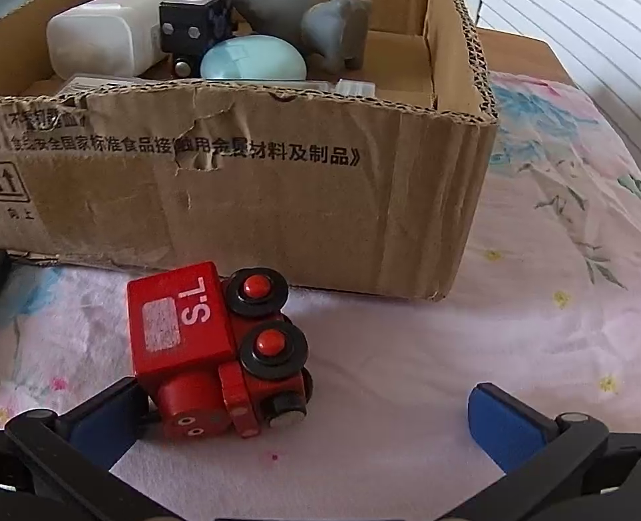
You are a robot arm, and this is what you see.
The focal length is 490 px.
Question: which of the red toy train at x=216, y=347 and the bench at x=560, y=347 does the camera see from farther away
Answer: The bench.

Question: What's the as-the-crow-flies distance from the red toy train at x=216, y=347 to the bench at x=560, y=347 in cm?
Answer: About 12.0 cm.

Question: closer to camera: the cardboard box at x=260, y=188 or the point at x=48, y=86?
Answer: The cardboard box at x=260, y=188.

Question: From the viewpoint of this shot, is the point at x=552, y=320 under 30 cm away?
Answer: Yes.

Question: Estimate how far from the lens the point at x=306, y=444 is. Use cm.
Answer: About 14.0 cm.

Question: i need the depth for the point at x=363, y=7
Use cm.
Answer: About 24.5 cm.

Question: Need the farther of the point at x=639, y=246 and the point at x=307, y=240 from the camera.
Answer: The point at x=639, y=246.

